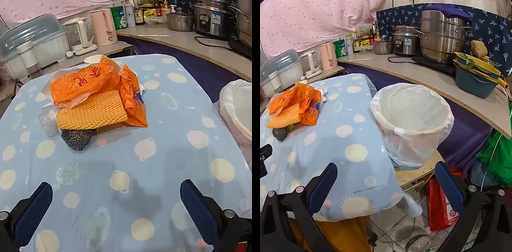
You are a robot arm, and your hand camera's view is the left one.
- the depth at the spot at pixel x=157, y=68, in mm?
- 504 millimetres.
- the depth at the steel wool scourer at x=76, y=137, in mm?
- 273 millimetres.
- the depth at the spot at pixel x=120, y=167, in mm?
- 267 millimetres.
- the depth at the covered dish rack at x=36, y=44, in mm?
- 632 millimetres.
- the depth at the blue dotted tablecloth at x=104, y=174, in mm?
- 259 millimetres.
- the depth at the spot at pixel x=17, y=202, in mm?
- 223 millimetres.
